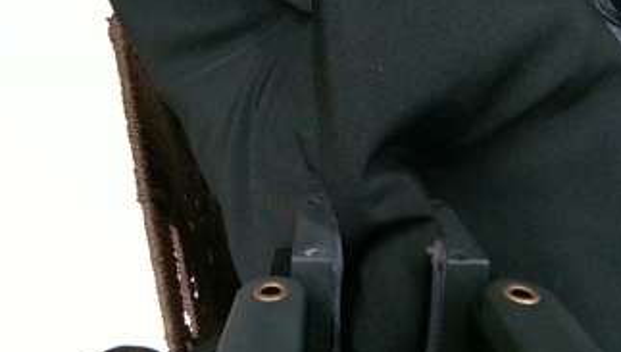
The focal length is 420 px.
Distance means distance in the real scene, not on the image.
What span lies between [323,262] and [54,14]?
1.677 ft

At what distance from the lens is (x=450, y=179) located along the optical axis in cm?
11.0

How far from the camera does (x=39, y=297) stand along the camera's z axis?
34.3 cm

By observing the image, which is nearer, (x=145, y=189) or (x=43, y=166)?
(x=145, y=189)

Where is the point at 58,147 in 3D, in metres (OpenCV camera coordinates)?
(-0.233, -0.026, 0.399)

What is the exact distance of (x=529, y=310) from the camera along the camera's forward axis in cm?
6.4

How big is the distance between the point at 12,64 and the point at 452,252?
50.1 centimetres

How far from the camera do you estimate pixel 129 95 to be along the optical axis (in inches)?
11.05

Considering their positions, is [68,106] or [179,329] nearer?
[179,329]

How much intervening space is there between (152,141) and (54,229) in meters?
0.155

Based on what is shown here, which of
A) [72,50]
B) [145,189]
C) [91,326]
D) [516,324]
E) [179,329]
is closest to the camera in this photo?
[516,324]

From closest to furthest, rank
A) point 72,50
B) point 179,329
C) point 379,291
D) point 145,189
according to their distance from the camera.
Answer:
1. point 379,291
2. point 179,329
3. point 145,189
4. point 72,50

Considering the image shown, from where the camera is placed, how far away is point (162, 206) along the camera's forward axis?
0.268 metres

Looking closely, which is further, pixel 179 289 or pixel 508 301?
pixel 179 289

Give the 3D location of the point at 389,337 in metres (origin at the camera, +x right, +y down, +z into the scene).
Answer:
(0.015, 0.031, 0.079)

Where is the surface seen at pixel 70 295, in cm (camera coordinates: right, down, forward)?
(-19.5, 9.7, 34.4)

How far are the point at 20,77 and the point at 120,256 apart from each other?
219 mm

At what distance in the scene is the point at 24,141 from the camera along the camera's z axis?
40.0cm

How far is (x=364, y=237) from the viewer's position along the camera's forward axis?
0.085 meters

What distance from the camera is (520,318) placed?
0.062m

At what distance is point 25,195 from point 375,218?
39.5 cm

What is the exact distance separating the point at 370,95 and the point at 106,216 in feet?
1.146

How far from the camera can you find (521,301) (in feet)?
0.218
